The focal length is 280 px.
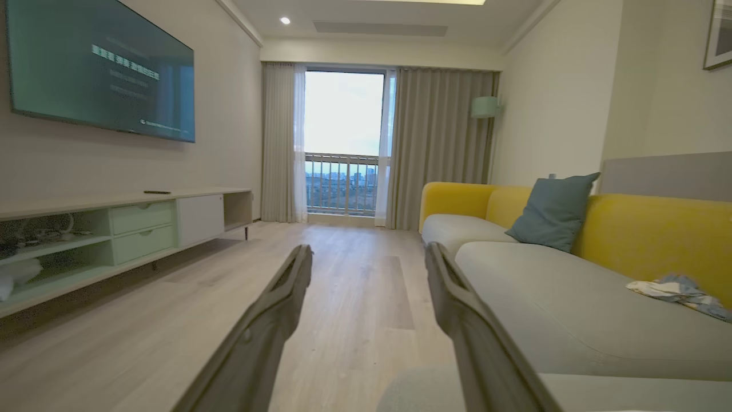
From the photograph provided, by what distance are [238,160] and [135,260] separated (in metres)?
1.84

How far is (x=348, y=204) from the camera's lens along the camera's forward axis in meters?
4.03

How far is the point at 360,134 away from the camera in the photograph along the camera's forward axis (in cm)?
391.1

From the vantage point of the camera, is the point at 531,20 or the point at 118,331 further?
the point at 531,20

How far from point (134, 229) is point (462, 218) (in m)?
2.23

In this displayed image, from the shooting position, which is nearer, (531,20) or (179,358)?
(179,358)

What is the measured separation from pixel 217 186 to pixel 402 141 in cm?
225.9

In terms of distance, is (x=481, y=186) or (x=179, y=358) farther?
(x=481, y=186)

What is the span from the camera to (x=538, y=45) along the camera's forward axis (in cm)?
273.9

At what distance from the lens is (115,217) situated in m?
1.33

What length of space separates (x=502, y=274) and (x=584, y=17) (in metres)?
2.27

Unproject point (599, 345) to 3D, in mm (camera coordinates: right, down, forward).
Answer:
(518, 309, 611)

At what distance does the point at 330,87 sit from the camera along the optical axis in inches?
151.01

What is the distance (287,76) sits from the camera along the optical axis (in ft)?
11.89

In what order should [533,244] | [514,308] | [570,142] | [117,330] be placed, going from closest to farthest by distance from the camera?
[514,308]
[117,330]
[533,244]
[570,142]

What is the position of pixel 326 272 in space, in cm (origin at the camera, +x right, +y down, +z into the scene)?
(-26.8, 46.5, 198.0)

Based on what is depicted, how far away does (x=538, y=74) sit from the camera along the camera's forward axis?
269.1 centimetres

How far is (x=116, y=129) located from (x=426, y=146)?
3104mm

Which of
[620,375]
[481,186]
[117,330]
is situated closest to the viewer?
[620,375]

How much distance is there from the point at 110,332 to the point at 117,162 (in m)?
1.05

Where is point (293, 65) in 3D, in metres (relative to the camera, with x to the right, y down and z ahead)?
(-0.922, -1.800, 3.642)

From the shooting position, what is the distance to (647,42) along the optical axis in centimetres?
171.0

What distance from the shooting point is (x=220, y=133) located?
2742 millimetres
